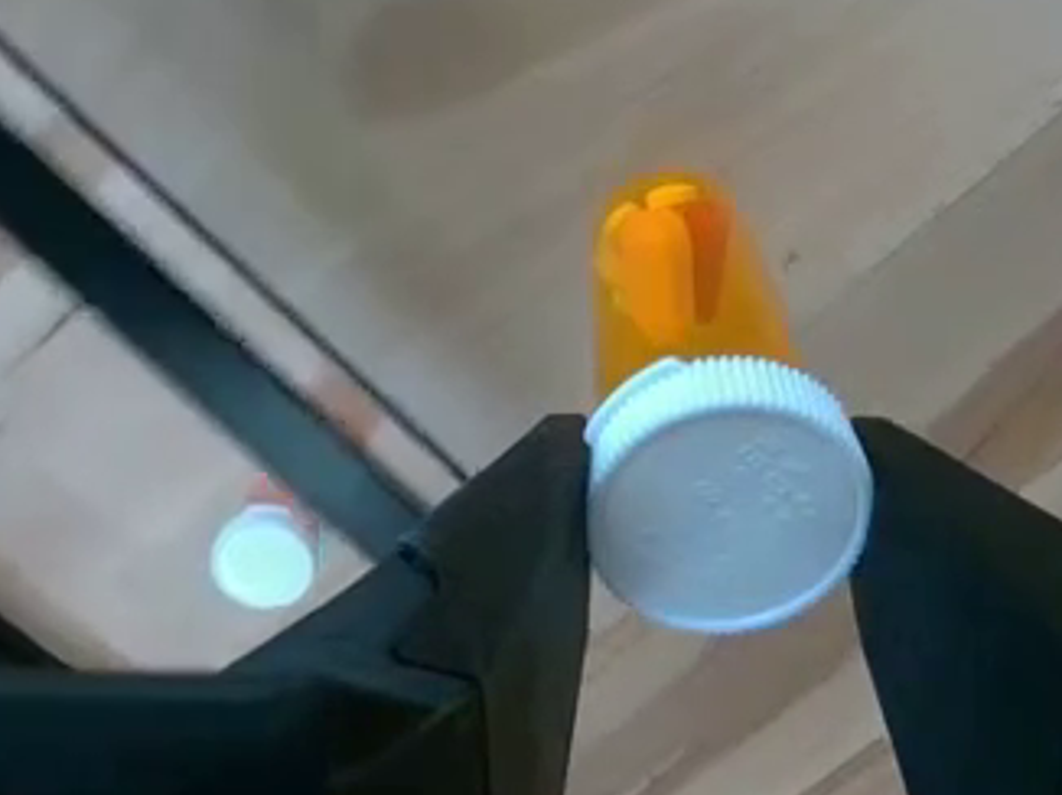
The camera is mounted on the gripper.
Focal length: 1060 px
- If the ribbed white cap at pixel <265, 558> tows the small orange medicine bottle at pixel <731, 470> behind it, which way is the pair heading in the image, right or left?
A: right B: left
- B: left
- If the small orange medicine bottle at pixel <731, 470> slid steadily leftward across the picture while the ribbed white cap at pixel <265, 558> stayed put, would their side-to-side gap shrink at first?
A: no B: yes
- B: yes
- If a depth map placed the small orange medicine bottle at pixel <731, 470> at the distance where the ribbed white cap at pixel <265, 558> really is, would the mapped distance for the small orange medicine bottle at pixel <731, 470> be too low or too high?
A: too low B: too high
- B: too high
